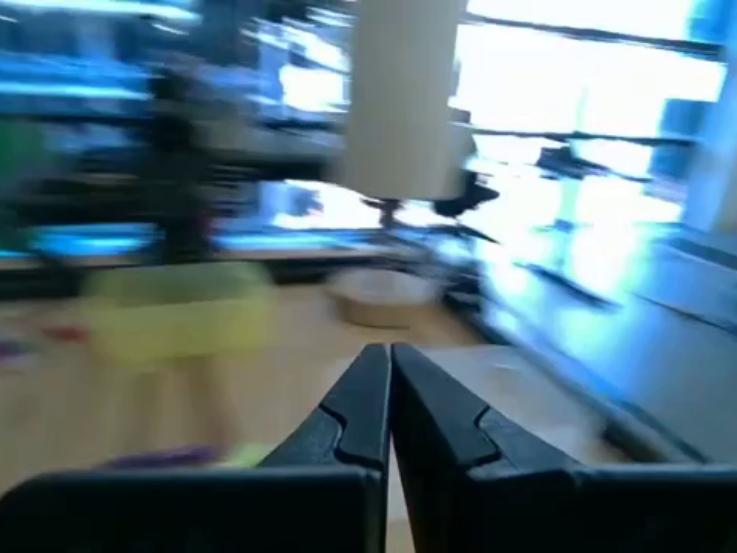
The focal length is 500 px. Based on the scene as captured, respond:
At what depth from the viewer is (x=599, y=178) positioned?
3327mm

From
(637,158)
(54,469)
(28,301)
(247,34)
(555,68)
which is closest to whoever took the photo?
(54,469)

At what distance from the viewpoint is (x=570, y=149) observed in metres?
3.26

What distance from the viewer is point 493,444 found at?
6.3 cm

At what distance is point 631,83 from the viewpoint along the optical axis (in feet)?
10.63

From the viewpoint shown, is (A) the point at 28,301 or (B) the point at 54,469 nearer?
(B) the point at 54,469

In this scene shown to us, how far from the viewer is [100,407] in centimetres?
44.0

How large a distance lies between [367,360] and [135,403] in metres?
0.43

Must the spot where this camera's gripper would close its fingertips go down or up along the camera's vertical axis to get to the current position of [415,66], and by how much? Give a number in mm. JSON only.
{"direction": "up", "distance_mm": 248}

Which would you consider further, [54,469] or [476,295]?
[476,295]

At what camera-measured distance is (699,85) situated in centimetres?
330.5

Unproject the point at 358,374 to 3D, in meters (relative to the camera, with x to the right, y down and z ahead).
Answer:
(-0.002, 0.017, 0.087)

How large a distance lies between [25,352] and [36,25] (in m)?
2.33

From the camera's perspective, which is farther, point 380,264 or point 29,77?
point 29,77

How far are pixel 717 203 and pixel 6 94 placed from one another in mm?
4182

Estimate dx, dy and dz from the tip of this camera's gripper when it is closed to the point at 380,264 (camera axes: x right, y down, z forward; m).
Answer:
(0.013, -0.038, 0.728)

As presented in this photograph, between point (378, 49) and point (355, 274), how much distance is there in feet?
1.01

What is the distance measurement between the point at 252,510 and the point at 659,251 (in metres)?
3.81

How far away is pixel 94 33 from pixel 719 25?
11.913ft

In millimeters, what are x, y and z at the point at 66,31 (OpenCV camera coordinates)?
(-1379, -1119, 2177)

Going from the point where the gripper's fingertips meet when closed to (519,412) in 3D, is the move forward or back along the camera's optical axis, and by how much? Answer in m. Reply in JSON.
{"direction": "forward", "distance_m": 0.337}

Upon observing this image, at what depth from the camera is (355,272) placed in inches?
28.85

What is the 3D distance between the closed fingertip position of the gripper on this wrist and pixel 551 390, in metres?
0.39

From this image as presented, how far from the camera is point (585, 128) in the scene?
3.28 meters

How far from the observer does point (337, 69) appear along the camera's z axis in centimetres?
55.9

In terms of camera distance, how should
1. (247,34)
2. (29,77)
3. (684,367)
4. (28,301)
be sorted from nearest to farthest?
(28,301)
(247,34)
(684,367)
(29,77)

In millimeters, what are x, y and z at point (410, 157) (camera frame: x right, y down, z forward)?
(48, -137, 574)
